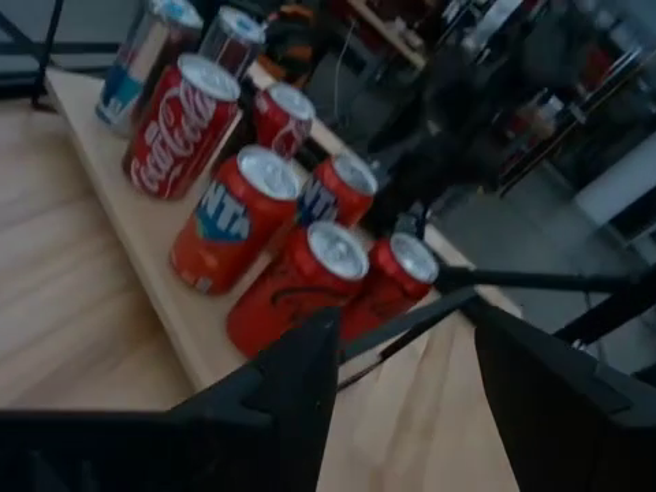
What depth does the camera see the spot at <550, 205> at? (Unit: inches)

184.0

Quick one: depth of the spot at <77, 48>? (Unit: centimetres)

203.8

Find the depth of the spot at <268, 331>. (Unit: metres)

0.345

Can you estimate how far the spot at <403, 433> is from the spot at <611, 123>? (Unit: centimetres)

529.2

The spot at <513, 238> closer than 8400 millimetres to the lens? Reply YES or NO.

YES

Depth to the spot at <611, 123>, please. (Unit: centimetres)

454.1

